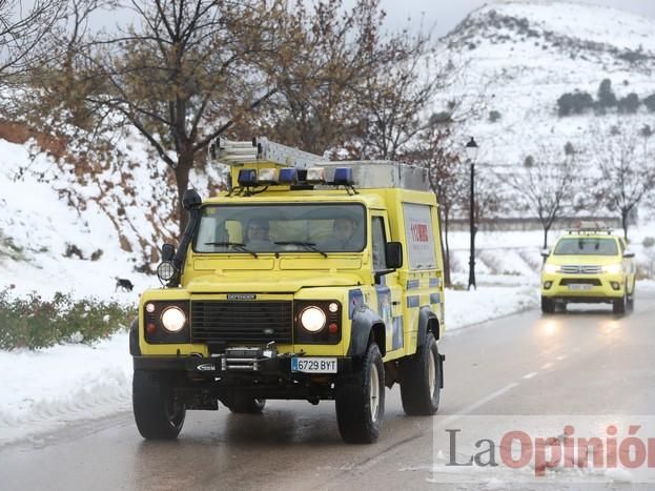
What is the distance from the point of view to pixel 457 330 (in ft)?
83.9

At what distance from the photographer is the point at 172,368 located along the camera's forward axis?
10.4 m

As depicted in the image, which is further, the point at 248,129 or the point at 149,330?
the point at 248,129

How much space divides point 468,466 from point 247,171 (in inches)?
153

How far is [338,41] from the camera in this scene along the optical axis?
90.4 ft

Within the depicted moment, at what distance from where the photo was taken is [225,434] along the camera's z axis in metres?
11.5

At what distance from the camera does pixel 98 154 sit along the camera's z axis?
2393 cm

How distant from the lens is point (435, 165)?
3625cm

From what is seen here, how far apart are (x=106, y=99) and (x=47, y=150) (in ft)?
42.8

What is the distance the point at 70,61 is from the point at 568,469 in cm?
1220

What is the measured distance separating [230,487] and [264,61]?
1370 cm

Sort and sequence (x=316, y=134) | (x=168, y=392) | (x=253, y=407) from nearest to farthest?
1. (x=168, y=392)
2. (x=253, y=407)
3. (x=316, y=134)

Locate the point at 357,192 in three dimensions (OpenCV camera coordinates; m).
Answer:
(0.29, -0.50, 11.98)

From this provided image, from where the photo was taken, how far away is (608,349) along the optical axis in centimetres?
2047

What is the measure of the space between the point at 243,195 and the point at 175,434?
2.47 m

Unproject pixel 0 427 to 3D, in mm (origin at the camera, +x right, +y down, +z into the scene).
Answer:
(-2954, 1643, 11379)

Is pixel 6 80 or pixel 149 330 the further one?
pixel 6 80

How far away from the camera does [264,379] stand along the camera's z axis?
1043cm

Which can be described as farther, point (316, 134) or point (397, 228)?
point (316, 134)

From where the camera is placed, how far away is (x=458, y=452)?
33.9 ft

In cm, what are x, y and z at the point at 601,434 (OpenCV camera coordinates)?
(242, 167, 1114)

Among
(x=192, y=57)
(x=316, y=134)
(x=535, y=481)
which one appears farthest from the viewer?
(x=316, y=134)

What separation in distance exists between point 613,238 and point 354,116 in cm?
866
